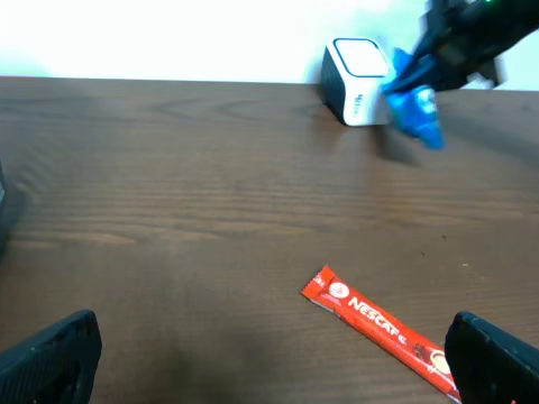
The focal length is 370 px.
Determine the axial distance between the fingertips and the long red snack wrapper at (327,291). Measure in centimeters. The long red snack wrapper at (327,291) is 15.3 centimeters ahead.
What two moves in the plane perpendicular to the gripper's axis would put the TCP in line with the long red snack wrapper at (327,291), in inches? Aligning the claw with the long red snack wrapper at (327,291) in the end effector's frame takes 1.7 inches right and 4.5 inches down.
